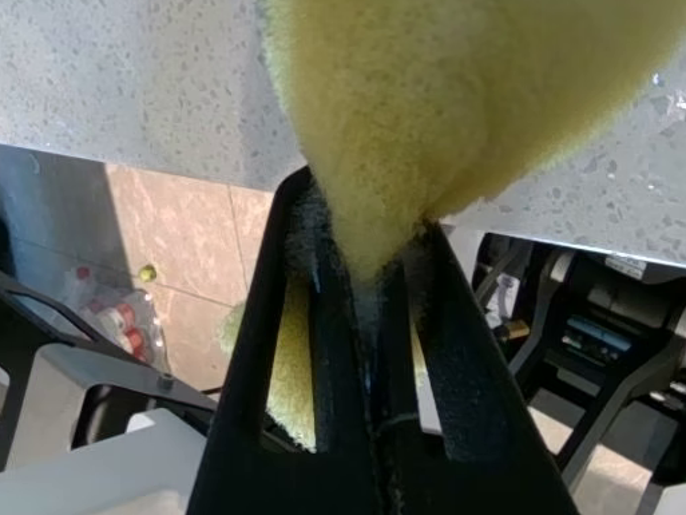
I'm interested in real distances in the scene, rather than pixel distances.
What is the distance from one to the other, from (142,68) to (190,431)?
0.790ft

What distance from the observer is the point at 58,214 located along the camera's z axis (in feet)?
7.072

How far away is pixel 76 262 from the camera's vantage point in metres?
2.172

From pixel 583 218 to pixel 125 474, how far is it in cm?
28.9

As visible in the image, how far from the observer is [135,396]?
0.530 metres

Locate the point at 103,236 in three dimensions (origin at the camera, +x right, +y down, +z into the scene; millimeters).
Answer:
(-587, -52, 2059)

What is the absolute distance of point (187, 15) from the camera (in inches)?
12.90

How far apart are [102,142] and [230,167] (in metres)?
0.085

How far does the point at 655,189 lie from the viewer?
0.810ft

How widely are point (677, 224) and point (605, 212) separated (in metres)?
0.020

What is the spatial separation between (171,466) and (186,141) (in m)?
0.200

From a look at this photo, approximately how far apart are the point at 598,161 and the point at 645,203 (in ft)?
0.058

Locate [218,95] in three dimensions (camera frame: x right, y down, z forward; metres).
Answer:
(-0.050, -0.064, 0.336)

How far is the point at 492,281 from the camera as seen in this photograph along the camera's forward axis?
3.635ft

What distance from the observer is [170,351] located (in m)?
2.043

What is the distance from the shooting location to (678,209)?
0.245 metres

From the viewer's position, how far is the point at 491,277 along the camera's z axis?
110.5 cm

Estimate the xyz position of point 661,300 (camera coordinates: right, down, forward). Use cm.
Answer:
(36.1, 4.8, 102.0)
